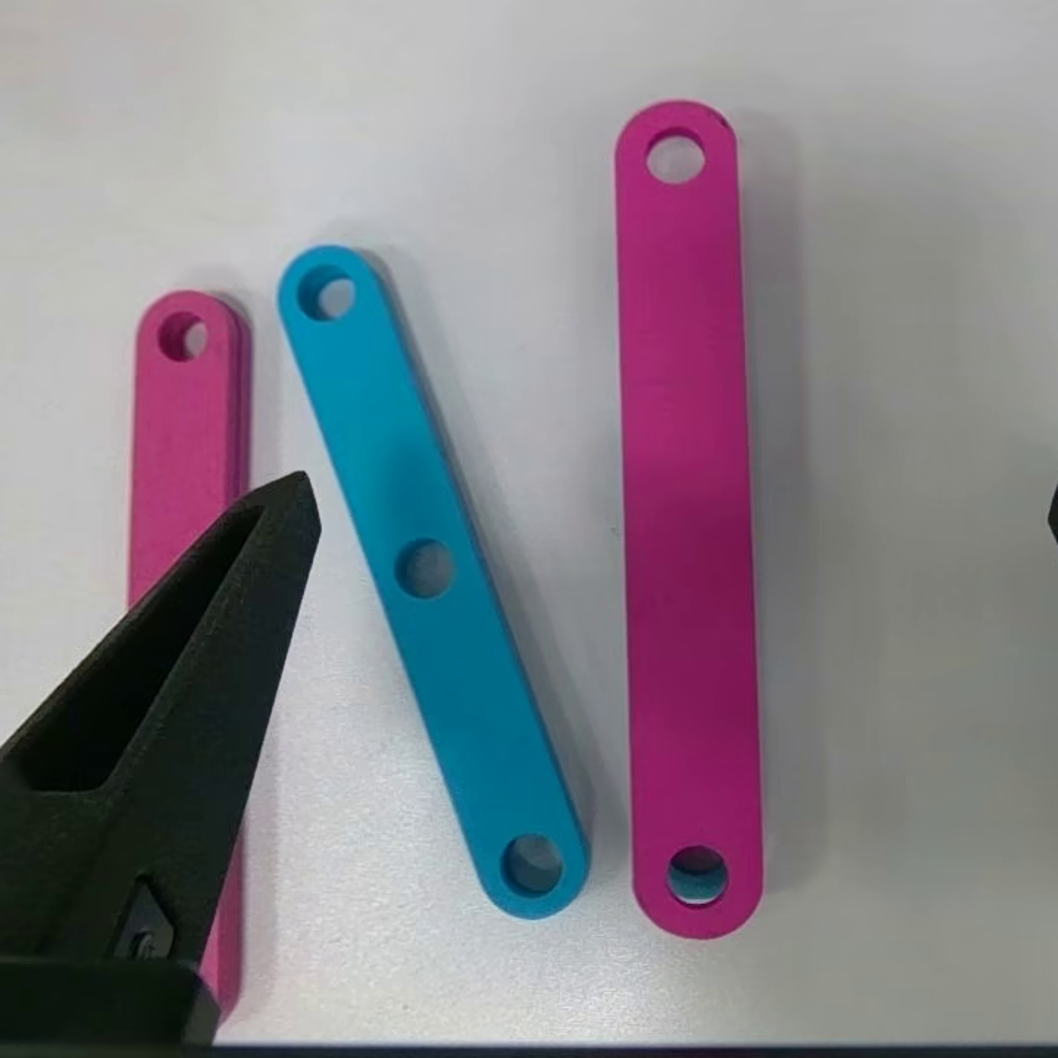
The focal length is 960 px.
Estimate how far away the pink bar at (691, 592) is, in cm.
14.9
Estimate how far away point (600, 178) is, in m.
0.17
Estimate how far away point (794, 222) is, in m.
0.16
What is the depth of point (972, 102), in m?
0.16
